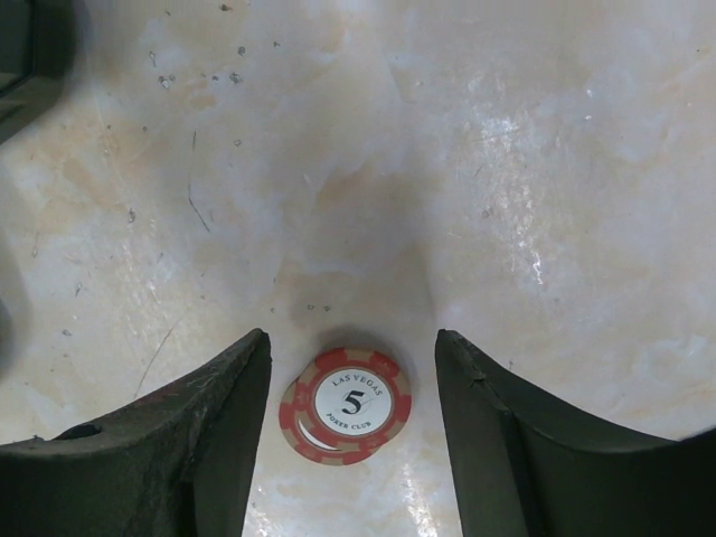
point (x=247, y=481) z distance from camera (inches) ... 4.7
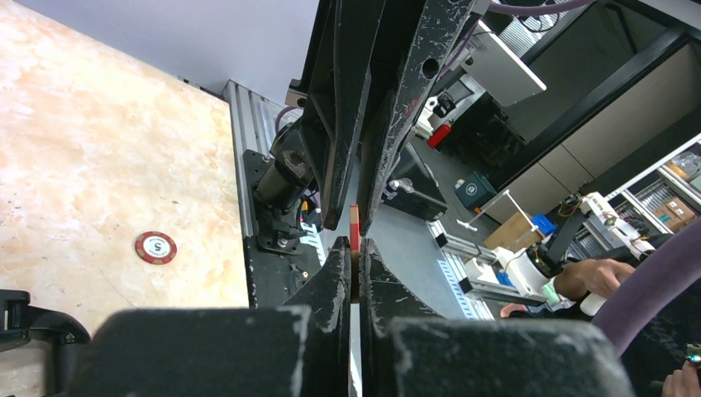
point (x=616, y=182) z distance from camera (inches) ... 161.2
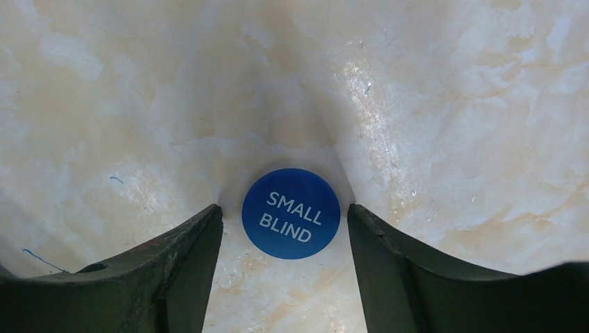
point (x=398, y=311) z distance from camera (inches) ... 3.3
